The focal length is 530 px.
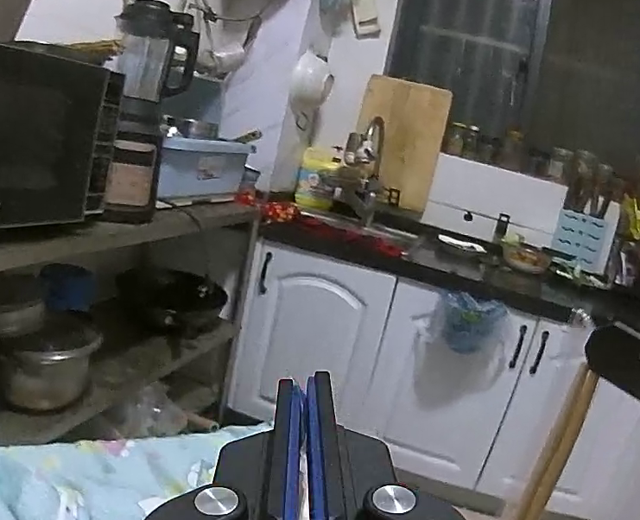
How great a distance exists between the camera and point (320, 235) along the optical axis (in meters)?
1.510

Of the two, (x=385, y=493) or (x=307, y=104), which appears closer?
(x=385, y=493)

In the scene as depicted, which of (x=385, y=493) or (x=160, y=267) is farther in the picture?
(x=160, y=267)

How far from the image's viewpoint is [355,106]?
1.993 meters

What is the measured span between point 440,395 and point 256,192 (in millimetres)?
904

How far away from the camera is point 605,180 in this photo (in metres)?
1.776

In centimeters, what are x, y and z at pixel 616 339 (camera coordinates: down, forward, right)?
(2.6, 15.9, 10.1)

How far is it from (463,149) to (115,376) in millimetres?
1468

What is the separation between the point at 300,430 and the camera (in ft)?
0.349

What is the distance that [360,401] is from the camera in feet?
5.099

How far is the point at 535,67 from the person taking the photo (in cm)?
189.1

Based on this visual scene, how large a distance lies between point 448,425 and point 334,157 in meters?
1.044

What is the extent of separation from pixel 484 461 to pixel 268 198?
1.127 m

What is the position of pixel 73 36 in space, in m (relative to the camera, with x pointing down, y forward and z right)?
(-0.551, 1.122, -0.594)

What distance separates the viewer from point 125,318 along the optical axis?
1.395m

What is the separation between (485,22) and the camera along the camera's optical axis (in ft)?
6.467

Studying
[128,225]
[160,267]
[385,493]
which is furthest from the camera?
[160,267]

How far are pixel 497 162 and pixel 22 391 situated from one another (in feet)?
5.656

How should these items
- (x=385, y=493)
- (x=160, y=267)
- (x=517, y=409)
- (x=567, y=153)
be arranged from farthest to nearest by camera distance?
1. (x=567, y=153)
2. (x=160, y=267)
3. (x=517, y=409)
4. (x=385, y=493)

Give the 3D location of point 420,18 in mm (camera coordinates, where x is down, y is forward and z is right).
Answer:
(-1001, 2030, 423)

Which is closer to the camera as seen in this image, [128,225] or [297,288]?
[128,225]

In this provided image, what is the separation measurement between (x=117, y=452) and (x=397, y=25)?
72.62 inches

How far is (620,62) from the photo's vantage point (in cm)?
176.5
